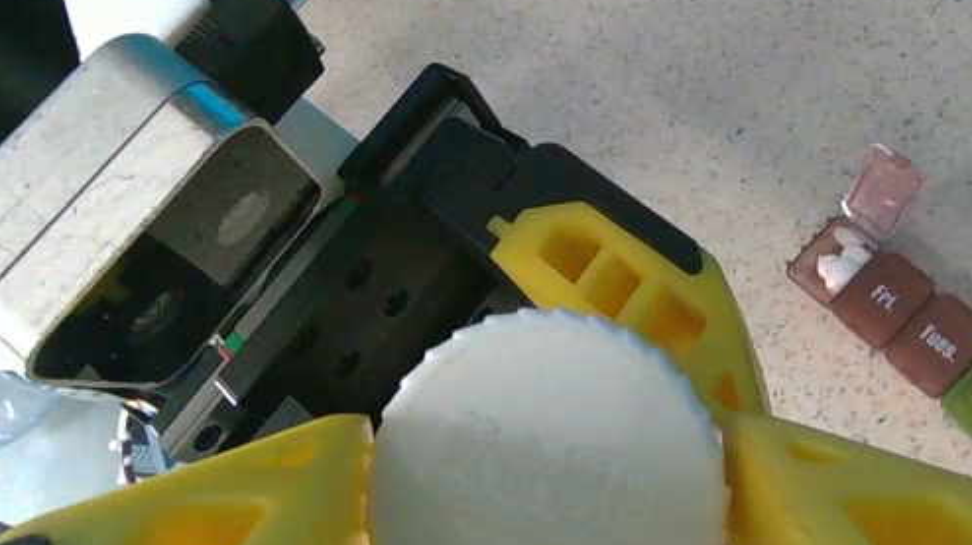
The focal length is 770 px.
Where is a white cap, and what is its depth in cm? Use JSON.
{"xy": [547, 488], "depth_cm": 8.2}
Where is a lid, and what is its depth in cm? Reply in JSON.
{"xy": [890, 183], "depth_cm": 33.8}
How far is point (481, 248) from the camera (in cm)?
14.8
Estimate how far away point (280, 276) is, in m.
0.155
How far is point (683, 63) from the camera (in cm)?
46.3
